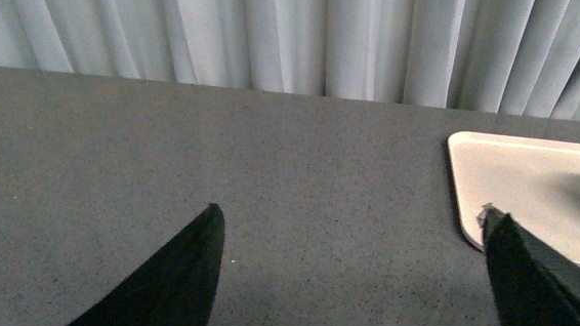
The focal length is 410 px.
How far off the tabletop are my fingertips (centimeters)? 23.4 cm
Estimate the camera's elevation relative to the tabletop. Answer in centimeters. 30.4 cm
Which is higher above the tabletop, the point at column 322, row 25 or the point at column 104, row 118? the point at column 322, row 25
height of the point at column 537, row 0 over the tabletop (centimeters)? 18.5 cm
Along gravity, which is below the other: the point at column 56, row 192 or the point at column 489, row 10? the point at column 56, row 192
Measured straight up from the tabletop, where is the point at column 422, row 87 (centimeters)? 3.5 cm
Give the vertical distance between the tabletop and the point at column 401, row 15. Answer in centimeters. 14.1 cm
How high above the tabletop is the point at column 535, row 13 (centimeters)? 16.8 cm
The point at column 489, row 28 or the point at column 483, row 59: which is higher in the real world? the point at column 489, row 28
